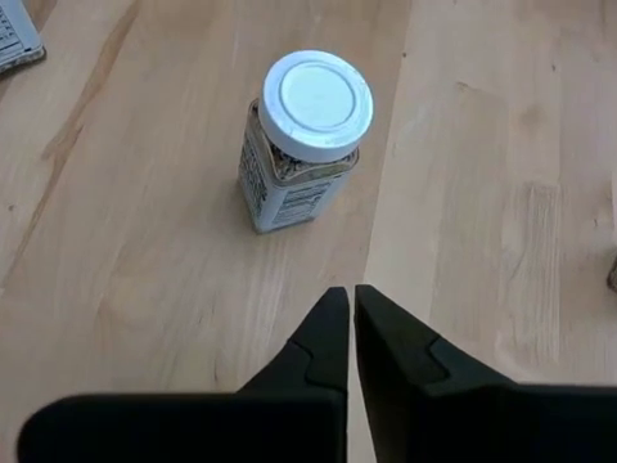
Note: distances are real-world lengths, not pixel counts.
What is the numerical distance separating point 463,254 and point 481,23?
0.21 meters

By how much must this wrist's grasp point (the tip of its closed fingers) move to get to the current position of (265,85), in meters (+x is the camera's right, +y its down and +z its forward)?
(-0.026, -0.075, 0.049)

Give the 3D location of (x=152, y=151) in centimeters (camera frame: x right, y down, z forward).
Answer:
(-9.5, -4.9, 25.1)

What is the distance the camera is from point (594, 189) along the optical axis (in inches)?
12.77

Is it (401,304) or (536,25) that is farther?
(536,25)

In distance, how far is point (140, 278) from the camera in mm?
228

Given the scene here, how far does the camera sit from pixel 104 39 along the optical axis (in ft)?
0.87

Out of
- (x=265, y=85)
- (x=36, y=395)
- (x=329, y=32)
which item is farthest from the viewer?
(x=329, y=32)

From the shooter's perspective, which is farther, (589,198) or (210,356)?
(589,198)

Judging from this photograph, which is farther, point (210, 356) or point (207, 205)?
point (207, 205)

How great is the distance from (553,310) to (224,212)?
23.0 centimetres

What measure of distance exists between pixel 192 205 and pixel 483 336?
0.657 ft

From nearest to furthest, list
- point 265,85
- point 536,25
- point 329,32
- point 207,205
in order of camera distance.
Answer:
point 265,85 < point 207,205 < point 329,32 < point 536,25

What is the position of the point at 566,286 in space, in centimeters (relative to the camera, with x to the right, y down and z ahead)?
(18.1, 3.8, 29.2)

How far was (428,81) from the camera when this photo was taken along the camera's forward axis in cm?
31.8

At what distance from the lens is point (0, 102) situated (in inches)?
9.39

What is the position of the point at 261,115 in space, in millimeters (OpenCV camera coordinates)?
(-18, -45, 162)

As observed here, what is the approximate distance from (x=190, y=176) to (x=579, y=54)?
1.161 feet

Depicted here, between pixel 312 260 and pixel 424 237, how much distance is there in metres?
0.08

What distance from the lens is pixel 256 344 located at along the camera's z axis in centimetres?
23.1

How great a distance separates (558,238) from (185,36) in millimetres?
299

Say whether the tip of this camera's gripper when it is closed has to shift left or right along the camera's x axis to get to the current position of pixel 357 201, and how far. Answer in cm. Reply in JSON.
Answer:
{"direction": "right", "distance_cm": 2.3}

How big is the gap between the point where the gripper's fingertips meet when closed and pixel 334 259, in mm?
149

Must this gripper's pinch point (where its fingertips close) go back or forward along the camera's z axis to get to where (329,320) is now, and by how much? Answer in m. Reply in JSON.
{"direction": "back", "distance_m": 0.026}

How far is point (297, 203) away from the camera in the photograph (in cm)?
21.2

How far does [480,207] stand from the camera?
294mm

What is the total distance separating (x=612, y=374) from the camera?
27.9cm
